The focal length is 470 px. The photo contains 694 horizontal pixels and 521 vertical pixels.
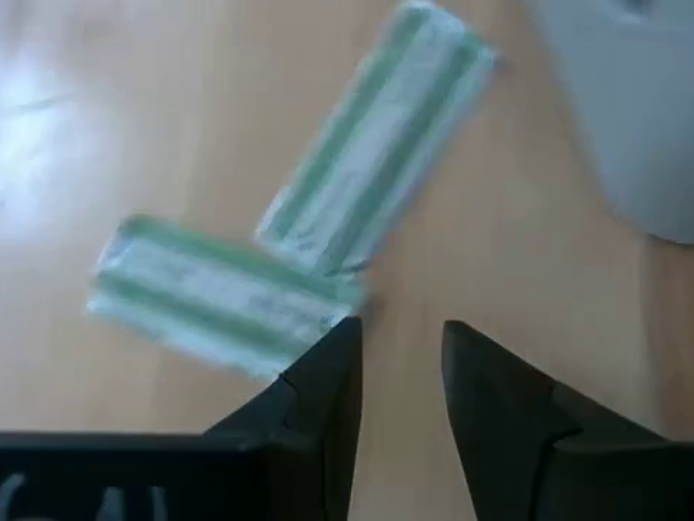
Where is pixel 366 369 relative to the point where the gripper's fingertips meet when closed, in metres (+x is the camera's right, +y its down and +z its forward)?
(-0.010, 0.010, 0.021)

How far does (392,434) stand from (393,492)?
1.5 centimetres

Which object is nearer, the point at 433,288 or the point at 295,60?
the point at 433,288

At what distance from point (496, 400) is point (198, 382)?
3.89 inches

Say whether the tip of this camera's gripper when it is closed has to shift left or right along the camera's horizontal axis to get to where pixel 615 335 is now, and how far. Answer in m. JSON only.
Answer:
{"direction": "right", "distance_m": 0.053}

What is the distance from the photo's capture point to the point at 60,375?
0.157m

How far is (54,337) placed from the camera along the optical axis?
161 mm

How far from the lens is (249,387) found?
0.455 feet

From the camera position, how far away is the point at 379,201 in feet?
0.454

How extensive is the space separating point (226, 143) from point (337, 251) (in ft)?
0.178

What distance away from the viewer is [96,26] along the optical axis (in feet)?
0.598

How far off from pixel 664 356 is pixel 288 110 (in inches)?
5.03

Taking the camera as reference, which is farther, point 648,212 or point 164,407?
point 164,407

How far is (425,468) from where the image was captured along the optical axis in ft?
0.397

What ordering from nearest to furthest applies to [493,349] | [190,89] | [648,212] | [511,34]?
[493,349], [648,212], [511,34], [190,89]

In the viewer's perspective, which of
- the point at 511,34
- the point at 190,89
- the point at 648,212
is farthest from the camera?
the point at 190,89

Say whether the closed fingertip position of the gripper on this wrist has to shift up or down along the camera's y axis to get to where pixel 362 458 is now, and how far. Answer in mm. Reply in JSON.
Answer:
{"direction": "down", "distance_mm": 33}

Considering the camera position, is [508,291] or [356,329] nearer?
[356,329]

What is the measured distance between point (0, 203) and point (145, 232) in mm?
66

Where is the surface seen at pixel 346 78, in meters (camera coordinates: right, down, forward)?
(0.000, -0.058, 0.149)

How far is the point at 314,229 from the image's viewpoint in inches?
5.60

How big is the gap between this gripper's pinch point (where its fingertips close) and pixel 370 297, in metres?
0.028

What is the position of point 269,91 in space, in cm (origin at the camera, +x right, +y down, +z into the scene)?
(-2.5, -5.5, 15.6)

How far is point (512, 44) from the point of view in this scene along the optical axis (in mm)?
136

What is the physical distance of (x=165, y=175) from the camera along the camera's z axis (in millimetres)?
161

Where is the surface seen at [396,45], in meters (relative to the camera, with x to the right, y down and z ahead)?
(0.016, -0.067, 0.146)

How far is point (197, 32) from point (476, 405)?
15.7 centimetres
